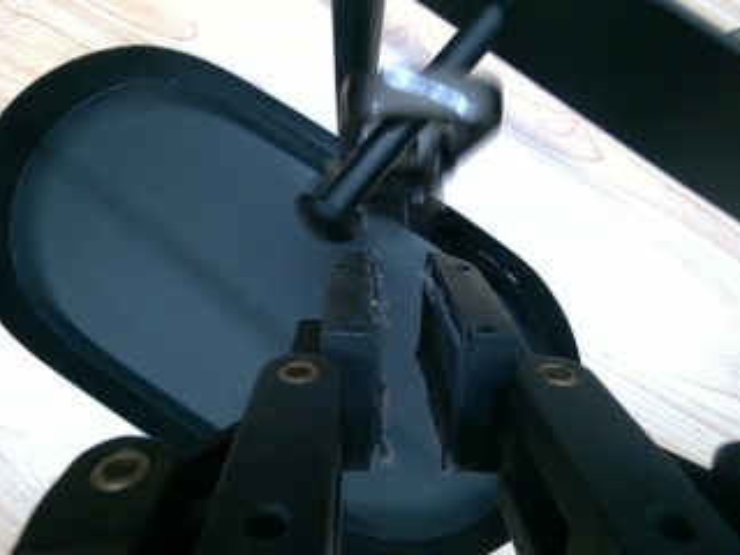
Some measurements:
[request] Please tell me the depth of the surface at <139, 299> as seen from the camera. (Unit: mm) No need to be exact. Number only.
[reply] 244
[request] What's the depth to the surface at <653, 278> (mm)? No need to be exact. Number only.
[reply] 260
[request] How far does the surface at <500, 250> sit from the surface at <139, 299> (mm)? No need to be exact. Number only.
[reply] 175
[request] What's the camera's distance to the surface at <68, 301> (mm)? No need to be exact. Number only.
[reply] 243
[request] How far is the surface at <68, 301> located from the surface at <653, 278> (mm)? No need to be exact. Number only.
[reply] 295
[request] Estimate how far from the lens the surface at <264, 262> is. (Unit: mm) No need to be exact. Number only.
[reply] 248
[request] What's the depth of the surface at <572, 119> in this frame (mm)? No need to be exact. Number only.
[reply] 266
